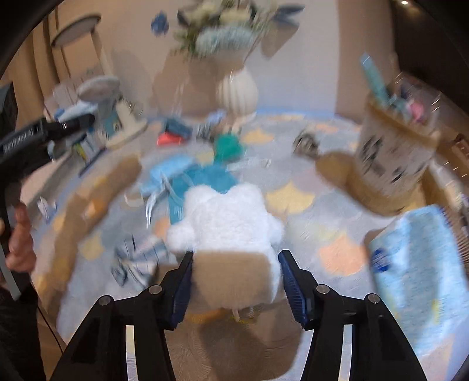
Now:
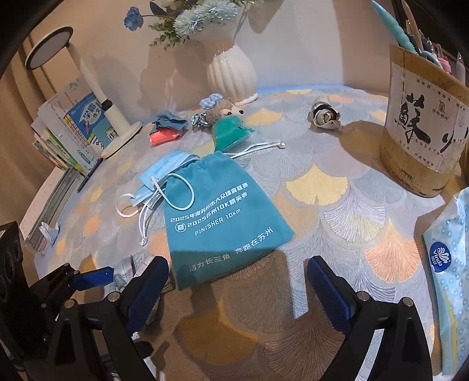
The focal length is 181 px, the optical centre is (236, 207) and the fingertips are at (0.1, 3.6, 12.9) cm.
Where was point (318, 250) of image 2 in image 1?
[283, 244]
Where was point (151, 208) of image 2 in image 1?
[157, 200]
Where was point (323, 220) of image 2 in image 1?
[290, 223]
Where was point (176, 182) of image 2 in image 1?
[180, 181]
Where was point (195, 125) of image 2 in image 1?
[199, 135]
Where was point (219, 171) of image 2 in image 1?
[216, 179]
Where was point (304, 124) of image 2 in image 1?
[290, 147]
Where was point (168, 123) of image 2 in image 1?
[177, 129]
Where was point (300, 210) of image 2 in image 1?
[274, 214]
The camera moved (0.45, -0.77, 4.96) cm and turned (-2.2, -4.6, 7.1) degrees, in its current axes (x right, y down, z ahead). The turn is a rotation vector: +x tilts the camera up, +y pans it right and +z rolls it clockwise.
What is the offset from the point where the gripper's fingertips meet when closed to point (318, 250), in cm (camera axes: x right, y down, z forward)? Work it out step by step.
Match in image 1: (283, 244)
Lens distortion: too large to triangulate
Estimated depth ≈ 11.6 cm
Right of the camera ≈ 5.8 cm
Down from the camera ≈ 3.0 cm
Offset = (right, down, depth) − fingertips = (5.8, 3.0, 11.6) − (0.1, 3.6, 12.9) = (5.7, -0.6, -1.3) cm
Between the fingers? no
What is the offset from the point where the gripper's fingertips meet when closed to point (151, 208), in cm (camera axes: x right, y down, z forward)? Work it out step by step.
Match in image 1: (157, 200)
Lens distortion: small
Corrected for the turn = (157, 200) rotated by (2.2, 4.6, -7.1) degrees = (173, 202)
Parallax in x = 173 − 151 = 22 px
Pixels from centre = 173 − 236 = -63 px
Depth = (focal length × move right − pixels from centre × move ahead) ÷ parallax = (181 × 0.45 − (-63) × 4.96) ÷ 22 = (81.45 − (-312.48)) ÷ 22 = 393.93 ÷ 22 = 17.9 cm
Right of the camera ≈ -9.1 cm
Down from the camera ≈ 0.1 cm
Offset = (right, down, depth) − fingertips = (-9.1, 0.1, 17.9) − (0.1, 3.6, 12.9) = (-9.2, -3.5, 5.0) cm
Between the fingers? no
